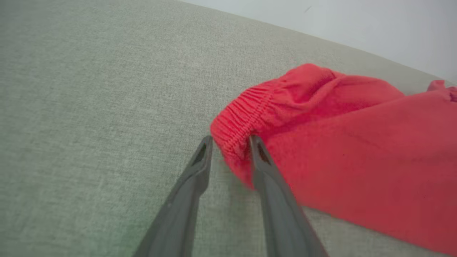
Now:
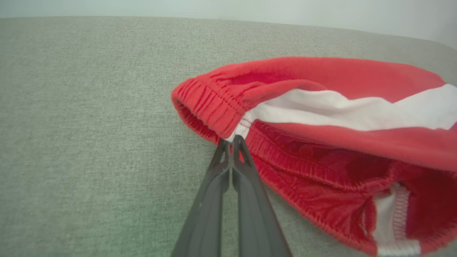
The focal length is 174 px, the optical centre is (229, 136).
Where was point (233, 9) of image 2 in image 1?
[267, 17]
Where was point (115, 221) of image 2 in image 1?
[149, 128]
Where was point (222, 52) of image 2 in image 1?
[254, 39]
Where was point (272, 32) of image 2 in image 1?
[299, 36]
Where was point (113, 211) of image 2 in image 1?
[149, 121]
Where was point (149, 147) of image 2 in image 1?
[184, 87]
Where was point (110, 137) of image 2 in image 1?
[155, 73]
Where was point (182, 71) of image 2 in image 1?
[219, 44]
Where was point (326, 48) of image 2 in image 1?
[344, 57]
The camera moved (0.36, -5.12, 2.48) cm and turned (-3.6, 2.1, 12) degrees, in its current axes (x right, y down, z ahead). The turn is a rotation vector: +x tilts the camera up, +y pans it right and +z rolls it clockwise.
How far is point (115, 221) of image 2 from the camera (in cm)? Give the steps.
Same point in image 1: (149, 128)
Lens distortion: small
Without the rotation = (149, 128) rotated by (3.6, -2.1, -12) degrees = (140, 135)
Disparity in y = 135 − 221 = -86 px
Pixels from centre = 135 − 136 = -1 px
Depth = (focal length × move down − pixels from centre × move ahead) ÷ disparity = (174 × (-5.12) − (-1) × 2.48) ÷ (-86) = (-890.88 − (-2.48)) ÷ (-86) = -888.4 ÷ (-86) = 10.3 cm
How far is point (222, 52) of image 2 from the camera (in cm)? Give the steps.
Same point in image 1: (254, 39)
Lens distortion: small
Without the rotation = (254, 39) rotated by (3.6, -2.1, -12) degrees = (226, 22)
Disparity in y = 22 − 52 = -30 px
Pixels from centre = 22 − 136 = -114 px
Depth = (focal length × move down − pixels from centre × move ahead) ÷ disparity = (174 × (-5.12) − (-114) × 2.48) ÷ (-30) = (-890.88 − (-282.72)) ÷ (-30) = -608.16 ÷ (-30) = 20.3 cm
